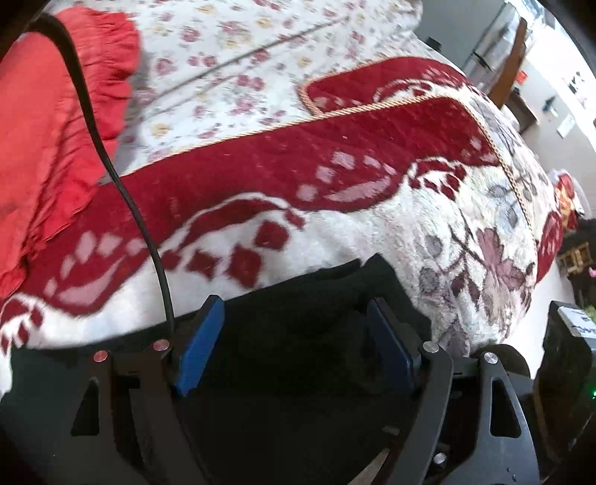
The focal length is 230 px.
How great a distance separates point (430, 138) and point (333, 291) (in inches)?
11.00

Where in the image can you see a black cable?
(112, 164)

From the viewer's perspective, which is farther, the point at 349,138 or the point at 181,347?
the point at 349,138

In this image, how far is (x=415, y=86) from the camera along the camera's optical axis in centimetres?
29.1

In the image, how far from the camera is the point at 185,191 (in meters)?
0.182

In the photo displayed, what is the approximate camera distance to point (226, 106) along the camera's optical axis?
295 mm

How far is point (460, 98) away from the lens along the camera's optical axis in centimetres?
26.3

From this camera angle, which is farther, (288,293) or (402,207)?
(402,207)

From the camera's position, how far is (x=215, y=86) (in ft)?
0.879

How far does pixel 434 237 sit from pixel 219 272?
0.681ft

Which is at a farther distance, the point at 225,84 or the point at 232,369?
the point at 225,84

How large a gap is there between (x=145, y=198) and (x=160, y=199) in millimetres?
17

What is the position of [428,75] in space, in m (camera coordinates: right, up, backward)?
(0.258, 0.326, -0.296)

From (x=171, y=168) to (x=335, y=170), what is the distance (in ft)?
0.534

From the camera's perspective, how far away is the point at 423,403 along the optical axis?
1.84 inches

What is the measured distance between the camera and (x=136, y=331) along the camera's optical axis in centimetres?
11.7

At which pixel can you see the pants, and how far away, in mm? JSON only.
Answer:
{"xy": [305, 336], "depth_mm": 128}

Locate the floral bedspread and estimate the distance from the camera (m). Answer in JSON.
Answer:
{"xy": [242, 56], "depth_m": 0.254}

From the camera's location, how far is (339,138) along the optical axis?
245mm

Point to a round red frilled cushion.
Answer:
[48, 123]

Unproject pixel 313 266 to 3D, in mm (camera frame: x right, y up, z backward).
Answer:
(13, -16, -170)
